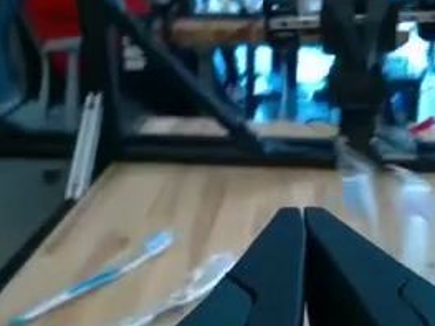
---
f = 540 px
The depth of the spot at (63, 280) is 557 mm.
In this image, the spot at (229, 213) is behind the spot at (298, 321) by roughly 596 mm.
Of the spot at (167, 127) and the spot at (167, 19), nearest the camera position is the spot at (167, 127).
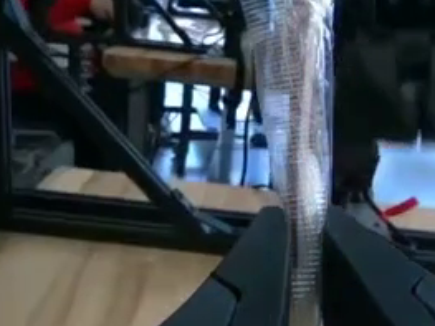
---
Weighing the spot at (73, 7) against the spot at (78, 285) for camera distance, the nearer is the spot at (78, 285).
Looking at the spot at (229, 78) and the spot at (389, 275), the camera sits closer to the spot at (389, 275).
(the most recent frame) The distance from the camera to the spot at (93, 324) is 471 mm.
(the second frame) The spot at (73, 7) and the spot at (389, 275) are 1796 mm apart.
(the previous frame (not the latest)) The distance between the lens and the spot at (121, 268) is 564 mm.
